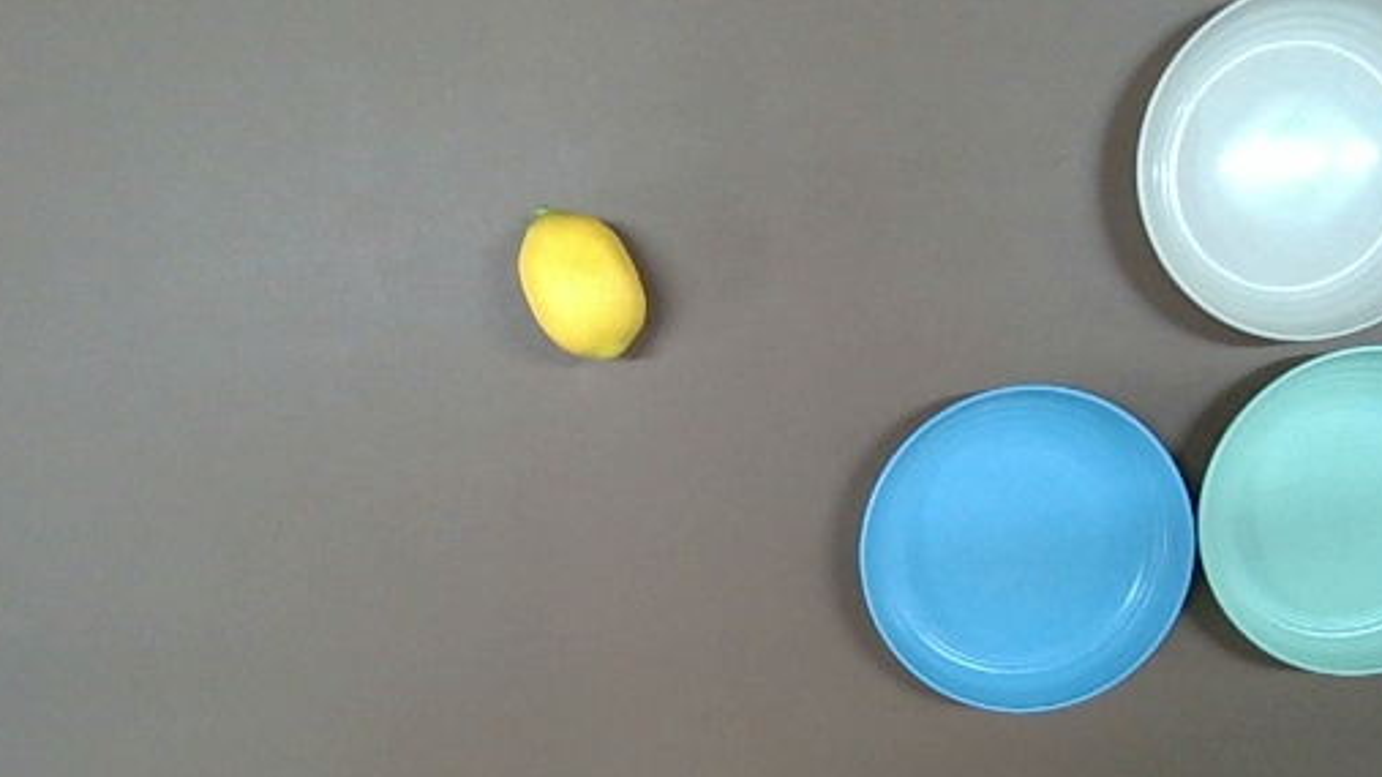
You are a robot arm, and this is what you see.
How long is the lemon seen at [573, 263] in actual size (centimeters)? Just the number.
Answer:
8.8
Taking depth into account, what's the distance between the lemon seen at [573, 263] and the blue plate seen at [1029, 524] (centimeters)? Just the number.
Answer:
31.0
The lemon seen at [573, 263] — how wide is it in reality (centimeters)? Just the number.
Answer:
6.0
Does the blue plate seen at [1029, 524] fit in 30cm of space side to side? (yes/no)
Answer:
Yes
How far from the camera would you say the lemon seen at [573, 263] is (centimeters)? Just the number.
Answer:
56.9
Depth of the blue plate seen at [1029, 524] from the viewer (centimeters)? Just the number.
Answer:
64.0
